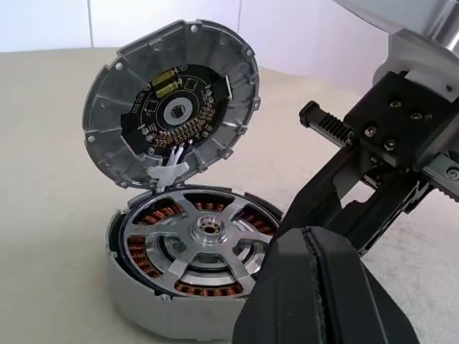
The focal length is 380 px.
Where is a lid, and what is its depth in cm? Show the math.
Position in the image: (167, 110)
Opposite edges: (86, 148), (255, 63)
Apparent size = √((255 - 86)² + (148 - 63)²) = 189 px
True size ≈ 8.3 cm
Depth = focal length · true size / apparent size = 380 · 8.3 / 189 = 16.7 cm
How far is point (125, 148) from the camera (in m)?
0.169
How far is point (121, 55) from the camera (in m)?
0.135
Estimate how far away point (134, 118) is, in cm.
16.1
